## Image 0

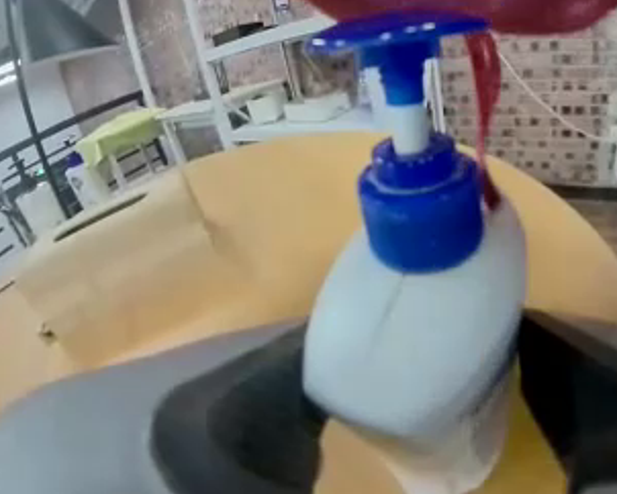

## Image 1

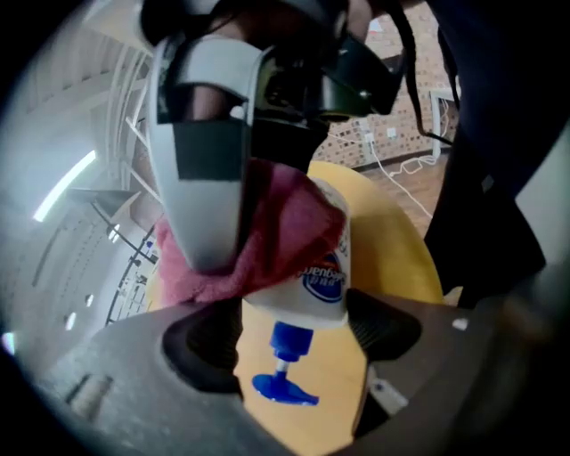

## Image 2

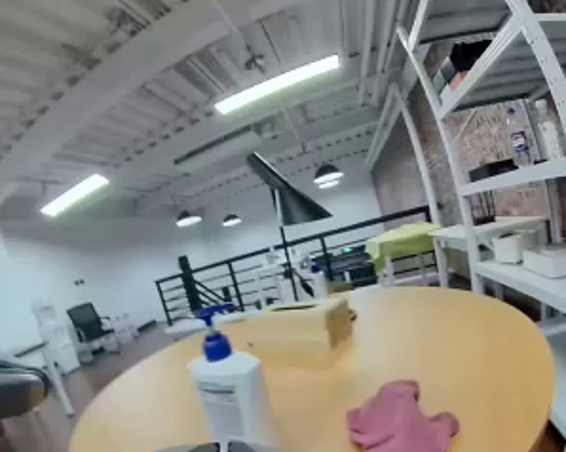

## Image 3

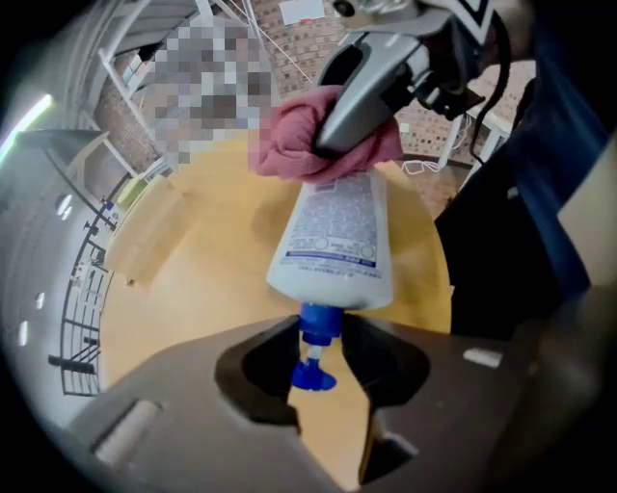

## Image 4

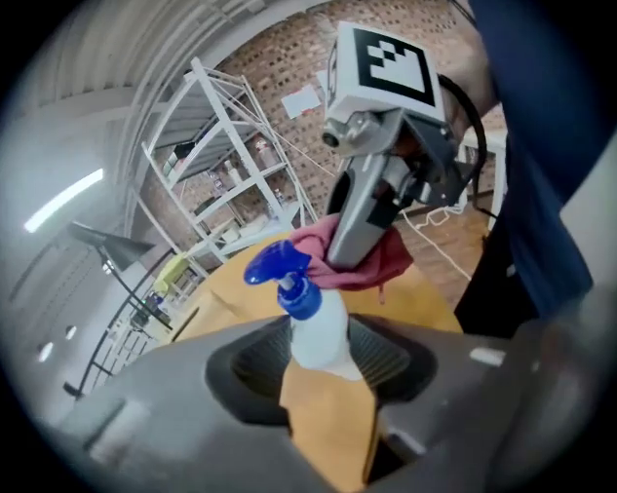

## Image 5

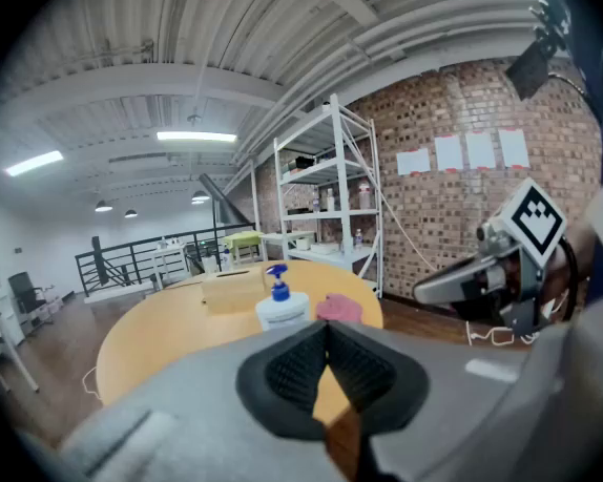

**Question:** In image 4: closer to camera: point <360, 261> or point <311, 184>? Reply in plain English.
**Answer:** Point <360, 261> sits closer.

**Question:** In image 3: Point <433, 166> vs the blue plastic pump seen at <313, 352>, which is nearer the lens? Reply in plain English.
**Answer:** It's the blue plastic pump seen at <313, 352>.

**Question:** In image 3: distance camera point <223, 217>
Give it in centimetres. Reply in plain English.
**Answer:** Maybe 20.4 centimetres.

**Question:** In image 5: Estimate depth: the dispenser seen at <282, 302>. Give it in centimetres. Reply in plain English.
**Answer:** Depth: 25.0 centimetres.

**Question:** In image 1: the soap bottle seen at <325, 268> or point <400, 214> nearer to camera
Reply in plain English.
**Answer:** Pretty sure it's the soap bottle seen at <325, 268>.

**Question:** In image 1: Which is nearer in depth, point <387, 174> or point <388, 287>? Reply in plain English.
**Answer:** Looks like point <388, 287>.

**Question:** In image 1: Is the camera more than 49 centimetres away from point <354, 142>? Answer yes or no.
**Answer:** Yes

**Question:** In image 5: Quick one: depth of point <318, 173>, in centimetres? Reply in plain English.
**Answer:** That's 145.8 centimetres.

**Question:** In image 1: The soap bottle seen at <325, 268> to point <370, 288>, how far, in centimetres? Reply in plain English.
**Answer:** They're about 7.3 centimetres apart.

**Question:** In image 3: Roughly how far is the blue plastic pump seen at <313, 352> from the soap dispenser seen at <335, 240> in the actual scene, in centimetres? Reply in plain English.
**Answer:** Best guess: 7.7 centimetres.

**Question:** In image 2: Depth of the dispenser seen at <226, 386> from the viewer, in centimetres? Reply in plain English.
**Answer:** It's about 24.9 centimetres away.

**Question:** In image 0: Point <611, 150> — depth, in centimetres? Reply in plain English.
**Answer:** Roughly 87.8 centimetres from the viewpoint.

